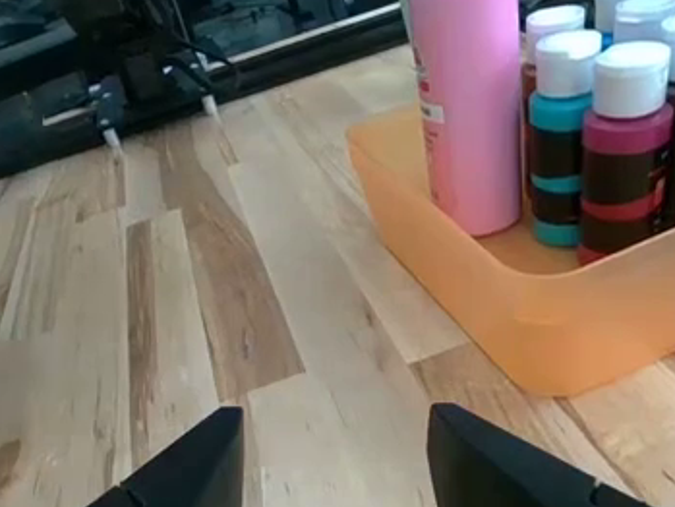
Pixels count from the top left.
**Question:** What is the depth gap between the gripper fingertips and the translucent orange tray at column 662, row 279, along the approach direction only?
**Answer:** 11.3 cm

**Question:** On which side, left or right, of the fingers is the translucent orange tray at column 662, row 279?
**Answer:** right

